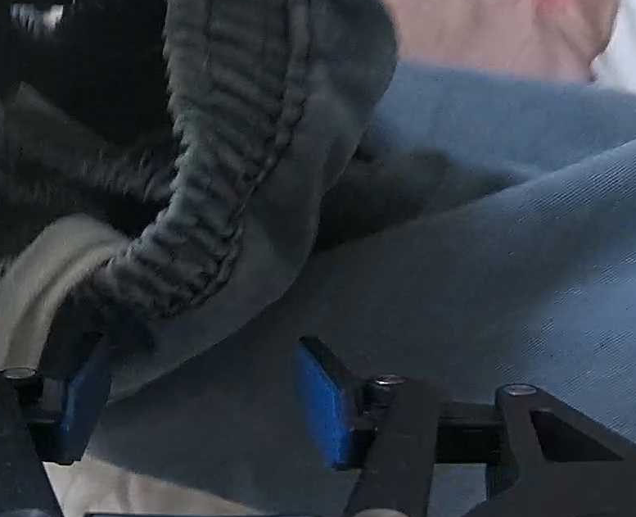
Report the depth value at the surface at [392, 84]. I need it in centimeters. 31.3
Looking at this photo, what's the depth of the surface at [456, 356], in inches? 8.9
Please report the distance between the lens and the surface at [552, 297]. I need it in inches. 8.6
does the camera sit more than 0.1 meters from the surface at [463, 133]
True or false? true
